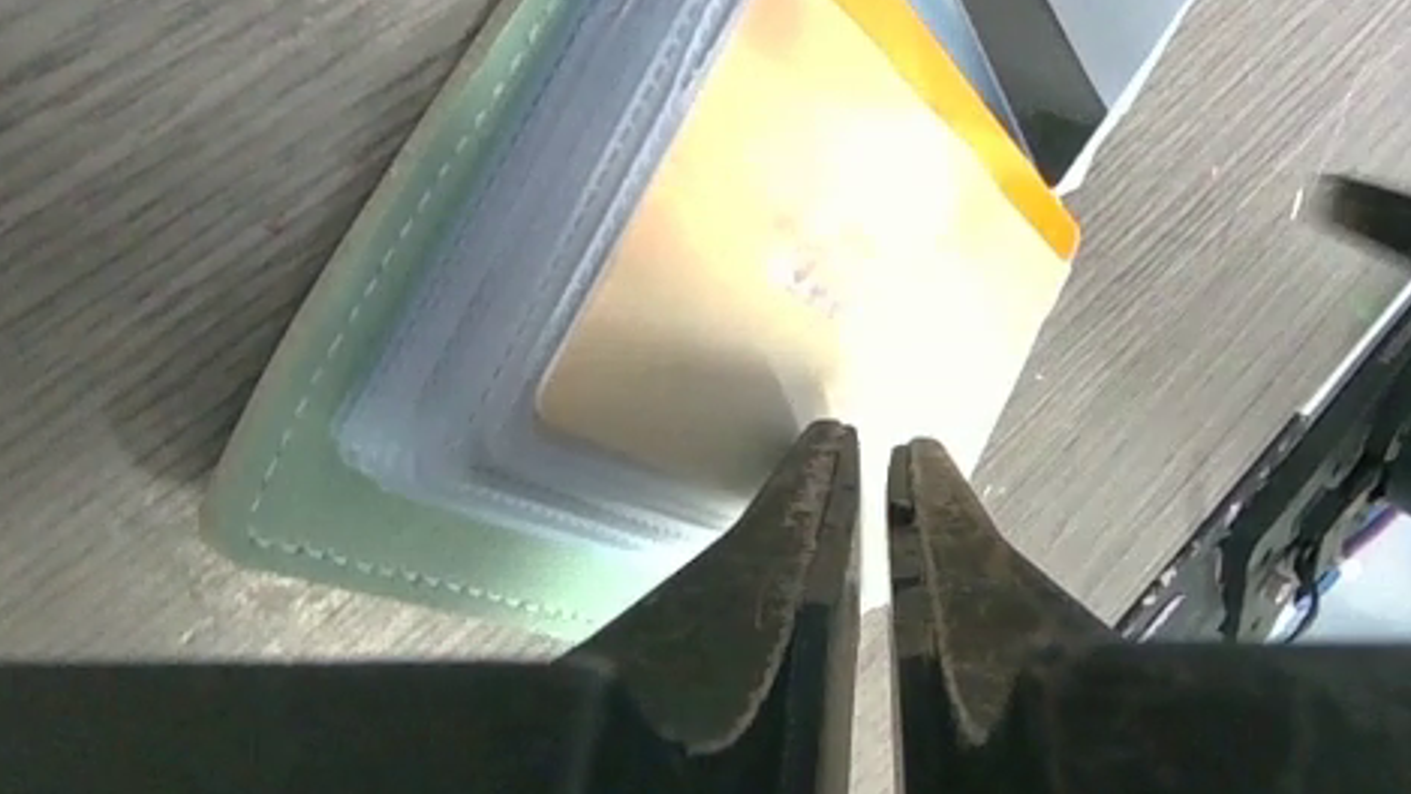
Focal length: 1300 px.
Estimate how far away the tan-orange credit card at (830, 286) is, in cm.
14.2
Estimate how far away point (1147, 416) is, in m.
0.288
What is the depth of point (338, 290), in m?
0.115
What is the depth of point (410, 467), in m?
0.117
